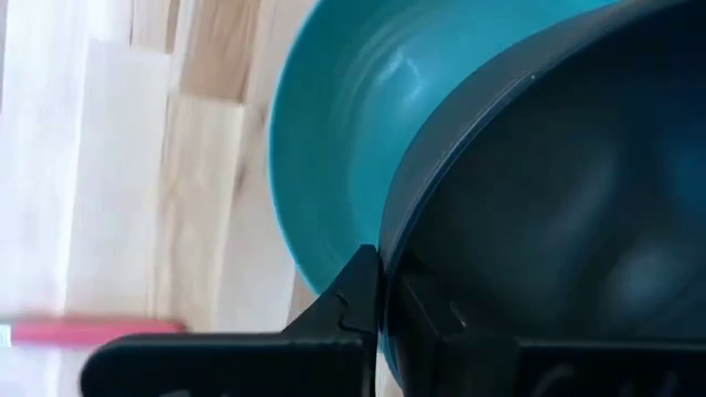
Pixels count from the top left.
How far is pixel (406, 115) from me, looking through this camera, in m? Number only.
0.201

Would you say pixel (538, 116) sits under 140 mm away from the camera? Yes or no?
Yes

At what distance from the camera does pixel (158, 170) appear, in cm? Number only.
20.1

